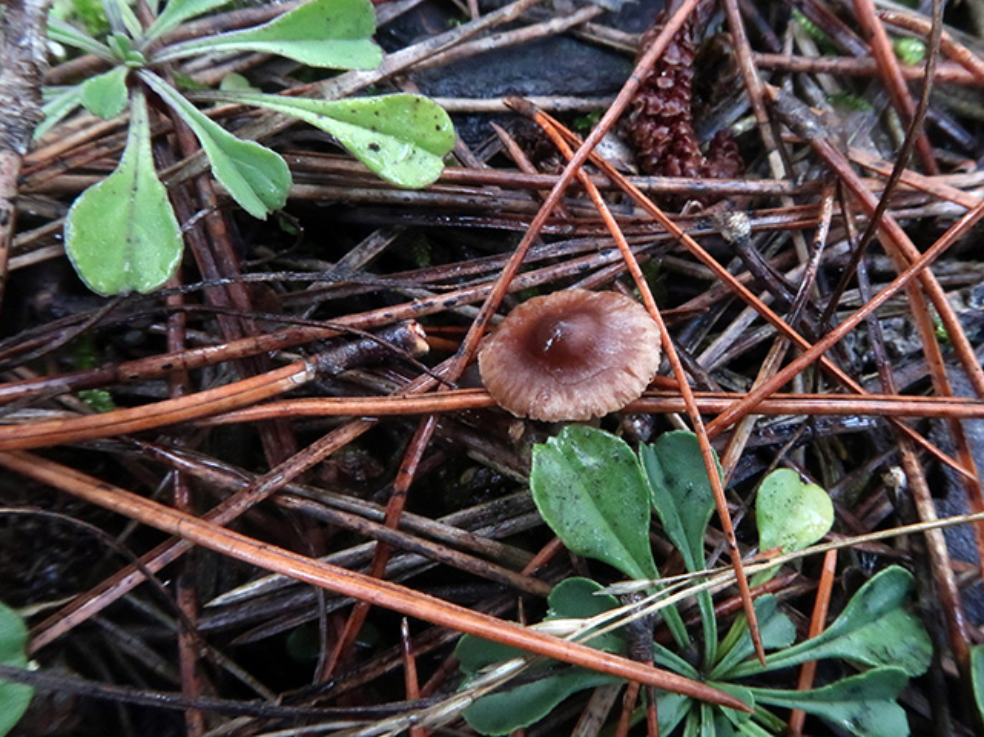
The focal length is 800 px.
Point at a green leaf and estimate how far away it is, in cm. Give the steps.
Position in the image: (375, 129)
Edges: (206, 92), (449, 151)
Apparent size = sqrt((449 - 206)^2 + (151 - 92)^2) = 250 px
Physical size ≈ 3.2 cm
Distance = focal length * physical size / apparent size = 800 * 3.2 / 250 = 10.2 cm
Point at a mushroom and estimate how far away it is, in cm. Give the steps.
Position in the image: (571, 355)
Edges: (482, 373), (659, 338)
Apparent size = sqrt((659 - 482)^2 + (373 - 338)^2) = 180 px
Physical size ≈ 2.3 cm
Distance = focal length * physical size / apparent size = 800 * 2.3 / 180 = 10.2 cm
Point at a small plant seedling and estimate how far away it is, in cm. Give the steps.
Position in the image: (682, 504)
Edges: (534, 499), (912, 674)
Apparent size = sqrt((912 - 534)^2 + (674 - 499)^2) = 417 px
Physical size ≈ 4.9 cm
Distance = focal length * physical size / apparent size = 800 * 4.9 / 417 = 9.4 cm
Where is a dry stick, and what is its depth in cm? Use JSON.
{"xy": [347, 576], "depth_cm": 9.1}
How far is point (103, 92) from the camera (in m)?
0.095
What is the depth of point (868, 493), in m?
0.107
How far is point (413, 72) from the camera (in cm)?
12.4
